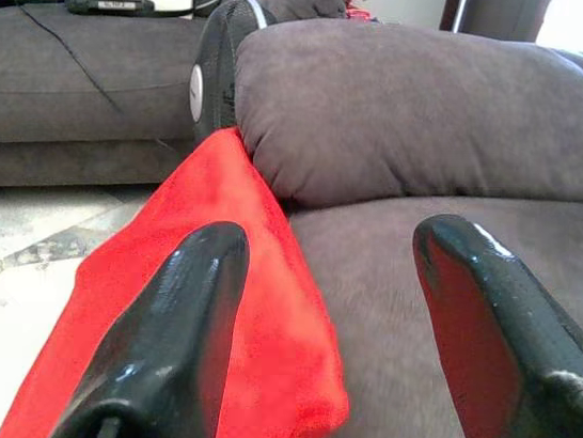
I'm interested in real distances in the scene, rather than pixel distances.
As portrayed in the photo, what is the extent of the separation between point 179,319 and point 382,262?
0.31m

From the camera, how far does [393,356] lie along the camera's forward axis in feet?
0.92

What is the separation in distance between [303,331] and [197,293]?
0.17 meters

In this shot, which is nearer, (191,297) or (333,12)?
(191,297)

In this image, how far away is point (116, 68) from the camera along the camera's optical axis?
0.91 meters

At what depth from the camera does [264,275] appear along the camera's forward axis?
280 millimetres

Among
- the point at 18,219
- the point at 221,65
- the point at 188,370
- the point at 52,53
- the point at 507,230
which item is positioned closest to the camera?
the point at 188,370

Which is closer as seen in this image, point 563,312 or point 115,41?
point 563,312

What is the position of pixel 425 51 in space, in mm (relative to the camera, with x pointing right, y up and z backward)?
(150, 187, -471)

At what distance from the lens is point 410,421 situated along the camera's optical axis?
0.24 metres

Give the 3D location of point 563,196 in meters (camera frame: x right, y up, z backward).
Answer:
(0.303, 0.026, -0.476)

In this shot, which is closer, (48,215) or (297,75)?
(297,75)

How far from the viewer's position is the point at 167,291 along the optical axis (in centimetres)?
7.0

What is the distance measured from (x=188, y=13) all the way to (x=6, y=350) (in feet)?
2.99

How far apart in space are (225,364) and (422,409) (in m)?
0.20

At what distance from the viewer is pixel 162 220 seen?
0.40 meters

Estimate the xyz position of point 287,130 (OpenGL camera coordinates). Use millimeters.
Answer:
(-4, 87, -418)

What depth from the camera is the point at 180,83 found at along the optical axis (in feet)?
3.06

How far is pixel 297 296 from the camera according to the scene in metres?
0.26

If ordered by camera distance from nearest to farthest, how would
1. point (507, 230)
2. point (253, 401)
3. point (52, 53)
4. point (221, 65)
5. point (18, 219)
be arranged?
point (253, 401)
point (507, 230)
point (221, 65)
point (52, 53)
point (18, 219)

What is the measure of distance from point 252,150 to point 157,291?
0.38 m

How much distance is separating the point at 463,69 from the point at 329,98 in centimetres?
16.5

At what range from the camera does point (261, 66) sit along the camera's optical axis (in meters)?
0.46
